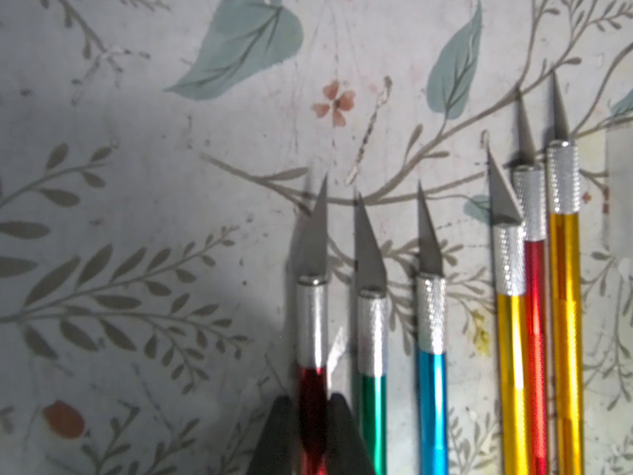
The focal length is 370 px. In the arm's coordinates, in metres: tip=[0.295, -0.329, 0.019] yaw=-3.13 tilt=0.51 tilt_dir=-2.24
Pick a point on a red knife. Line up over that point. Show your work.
Red knife: at (312, 320)
Going straight down, the gripper lands at: (305, 412)
Error right in the picture ≈ 0.001 m
Error up in the picture ≈ 0.024 m
Picture right, in the arm's axes = (cos(yaw), sin(yaw)) = (cos(-3.13), sin(-3.13)) = (-1.000, -0.012)
Picture up, in the arm's axes = (-sin(yaw), cos(yaw)) = (0.012, -1.000)
Move = error right × picture right + error up × picture up = 0.001 × (-1.000, -0.012) + 0.024 × (0.012, -1.000) = (-0.001, -0.024) m
New position = tip + move = (0.295, -0.329) + (-0.001, -0.024) = (0.294, -0.353) m
Distance to move = √((-0.001)² + (-0.024)²) = 0.024 m
Already lined up (within 0.02 m)? 0.024 ≥ 0.02, so no
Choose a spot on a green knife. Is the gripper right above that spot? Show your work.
Green knife: at (372, 386)
Going straight down, the gripper lands at: (305, 412)
Error right in the picture ≈ 0.017 m
Error up in the picture ≈ 0.006 m
Picture right, in the arm's axes = (cos(yaw), sin(yaw)) = (cos(-3.13), sin(-3.13)) = (-1.000, -0.012)
Picture up, in the arm's axes = (-sin(yaw), cos(yaw)) = (0.012, -1.000)
Move = error right × picture right + error up × picture up = 0.017 × (-1.000, -0.012) + 0.006 × (0.012, -1.000) = (-0.017, -0.006) m
New position = tip + move = (0.295, -0.329) + (-0.017, -0.006) = (0.278, -0.335) m
Distance to move = √((-0.017)² + (-0.006)²) = 0.018 m
Lined up (within 0.02 m)? 0.018 < 0.02, so yes
